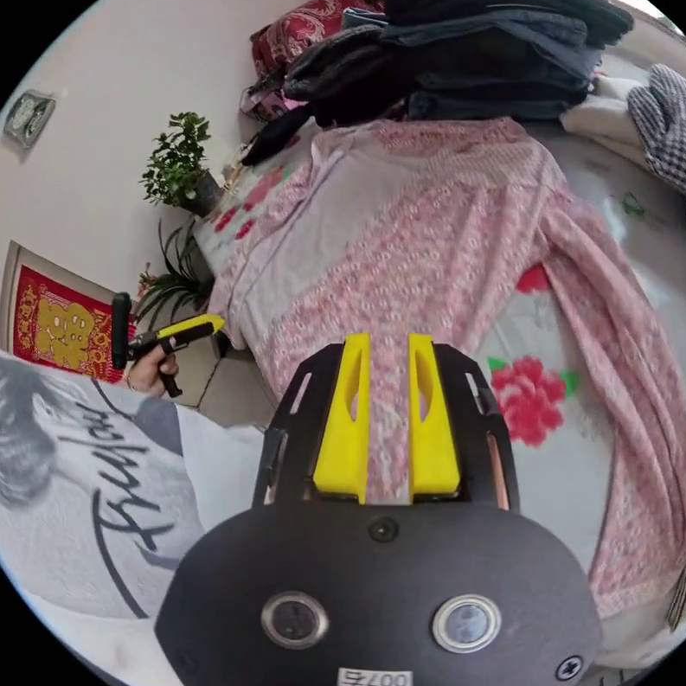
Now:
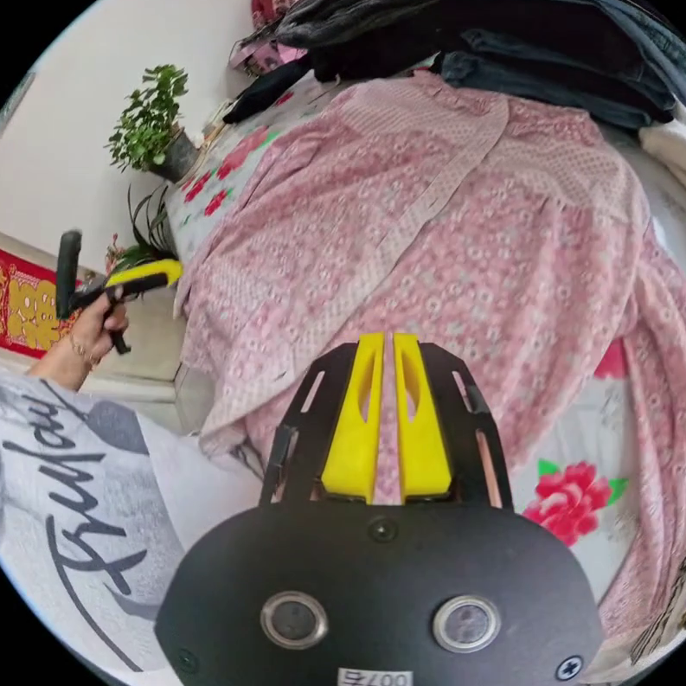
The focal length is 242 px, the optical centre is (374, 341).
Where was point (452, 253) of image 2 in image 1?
[413, 234]
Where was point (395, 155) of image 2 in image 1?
[375, 180]
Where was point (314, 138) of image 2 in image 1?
[318, 175]
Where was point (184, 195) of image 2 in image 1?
[214, 227]
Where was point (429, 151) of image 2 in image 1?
[395, 173]
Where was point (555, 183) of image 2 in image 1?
[484, 176]
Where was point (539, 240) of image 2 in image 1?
[468, 212]
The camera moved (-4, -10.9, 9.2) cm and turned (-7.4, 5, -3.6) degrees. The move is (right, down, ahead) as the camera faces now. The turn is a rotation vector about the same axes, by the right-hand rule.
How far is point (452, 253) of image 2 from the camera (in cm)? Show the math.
In image 1: (413, 234)
Lens distortion: too large to triangulate
Depth ≈ 22.3 cm
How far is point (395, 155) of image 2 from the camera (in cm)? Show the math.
In image 1: (375, 180)
Lens distortion: too large to triangulate
Depth ≈ 27.5 cm
